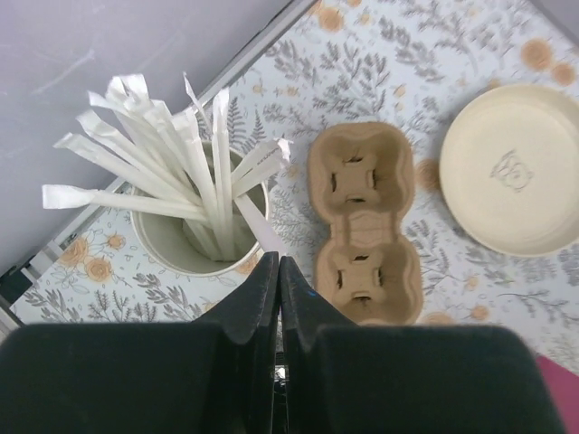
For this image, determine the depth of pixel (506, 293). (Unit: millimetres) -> 421 millimetres.
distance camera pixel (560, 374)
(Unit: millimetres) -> 378 millimetres.
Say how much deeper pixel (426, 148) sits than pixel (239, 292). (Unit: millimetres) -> 326 millimetres.
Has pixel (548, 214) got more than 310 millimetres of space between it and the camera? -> Yes.
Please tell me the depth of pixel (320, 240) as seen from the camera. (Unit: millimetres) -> 419 millimetres.
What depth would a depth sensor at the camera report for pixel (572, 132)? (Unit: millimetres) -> 417 millimetres.
